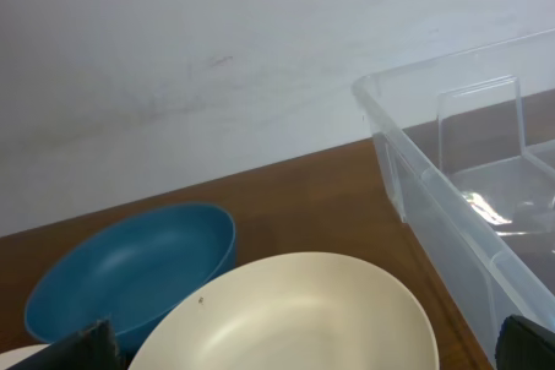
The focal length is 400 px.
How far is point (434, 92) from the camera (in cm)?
43.0
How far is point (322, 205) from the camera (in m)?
0.486
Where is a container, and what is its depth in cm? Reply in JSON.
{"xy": [538, 126], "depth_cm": 46.5}
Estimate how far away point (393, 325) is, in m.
0.273
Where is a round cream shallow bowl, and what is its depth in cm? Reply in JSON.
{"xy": [299, 341], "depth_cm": 31.3}
